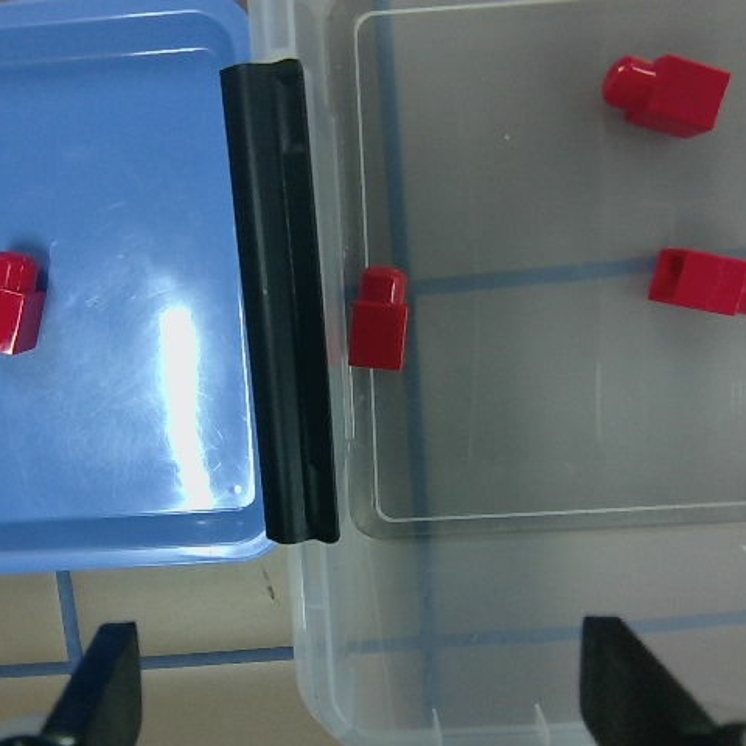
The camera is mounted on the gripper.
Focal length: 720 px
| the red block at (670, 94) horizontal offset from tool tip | Right by 18.3 centimeters |
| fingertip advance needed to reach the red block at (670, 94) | 24.5 centimeters |
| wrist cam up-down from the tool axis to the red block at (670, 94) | Up by 18.1 centimeters |
